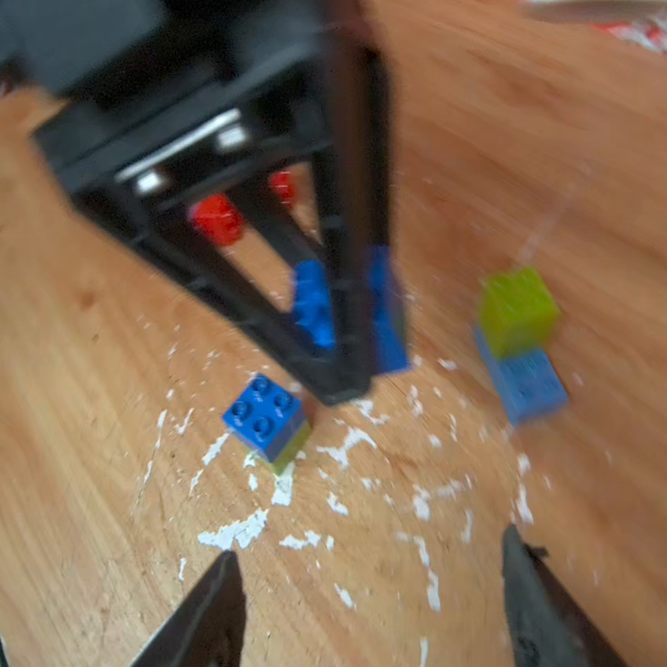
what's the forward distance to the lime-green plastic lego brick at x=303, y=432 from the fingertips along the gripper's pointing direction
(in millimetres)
151
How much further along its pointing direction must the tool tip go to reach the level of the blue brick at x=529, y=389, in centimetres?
16.3
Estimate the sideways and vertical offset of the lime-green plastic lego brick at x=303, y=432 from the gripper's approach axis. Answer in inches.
1.7 left and 3.7 down
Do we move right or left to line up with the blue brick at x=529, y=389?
right
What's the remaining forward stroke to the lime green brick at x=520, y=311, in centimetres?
17.9
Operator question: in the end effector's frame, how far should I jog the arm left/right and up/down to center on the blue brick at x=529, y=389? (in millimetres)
89 right and 74 down
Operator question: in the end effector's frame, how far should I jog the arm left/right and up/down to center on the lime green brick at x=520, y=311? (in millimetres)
83 right and 34 down
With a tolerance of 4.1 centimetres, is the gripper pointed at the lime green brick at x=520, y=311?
Nope
